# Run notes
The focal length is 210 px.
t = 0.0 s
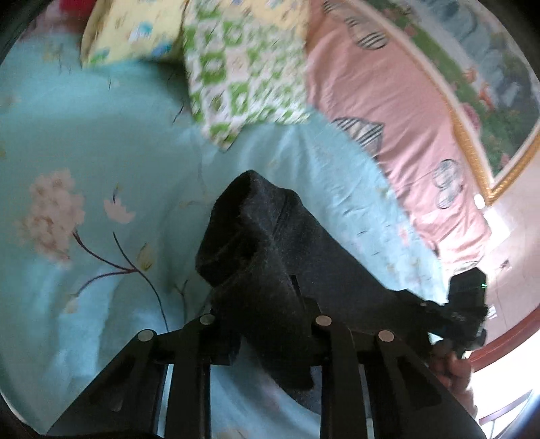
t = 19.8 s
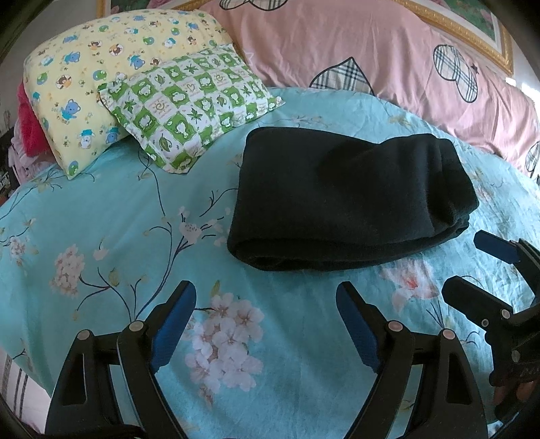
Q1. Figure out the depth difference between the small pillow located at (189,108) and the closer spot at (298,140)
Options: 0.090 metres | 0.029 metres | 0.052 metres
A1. 0.090 metres

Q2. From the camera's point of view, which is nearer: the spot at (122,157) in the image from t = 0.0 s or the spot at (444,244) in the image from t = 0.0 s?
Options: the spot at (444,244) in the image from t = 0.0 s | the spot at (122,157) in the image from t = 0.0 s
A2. the spot at (122,157) in the image from t = 0.0 s

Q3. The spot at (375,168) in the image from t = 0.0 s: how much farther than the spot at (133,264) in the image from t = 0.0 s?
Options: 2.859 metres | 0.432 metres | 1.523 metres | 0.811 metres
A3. 0.432 metres

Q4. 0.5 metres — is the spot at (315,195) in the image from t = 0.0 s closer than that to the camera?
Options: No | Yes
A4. Yes

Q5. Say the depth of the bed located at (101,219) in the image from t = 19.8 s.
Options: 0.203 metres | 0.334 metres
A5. 0.203 metres

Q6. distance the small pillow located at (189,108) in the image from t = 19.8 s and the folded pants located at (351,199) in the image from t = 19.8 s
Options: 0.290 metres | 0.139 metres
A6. 0.290 metres

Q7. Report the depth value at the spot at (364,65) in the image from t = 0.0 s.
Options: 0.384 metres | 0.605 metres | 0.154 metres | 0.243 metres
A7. 0.384 metres

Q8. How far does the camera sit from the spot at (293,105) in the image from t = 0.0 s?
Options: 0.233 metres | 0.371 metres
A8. 0.371 metres

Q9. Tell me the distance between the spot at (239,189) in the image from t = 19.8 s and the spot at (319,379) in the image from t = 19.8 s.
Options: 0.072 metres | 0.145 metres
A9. 0.145 metres

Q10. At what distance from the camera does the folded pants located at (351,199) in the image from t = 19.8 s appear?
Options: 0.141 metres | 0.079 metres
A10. 0.141 metres

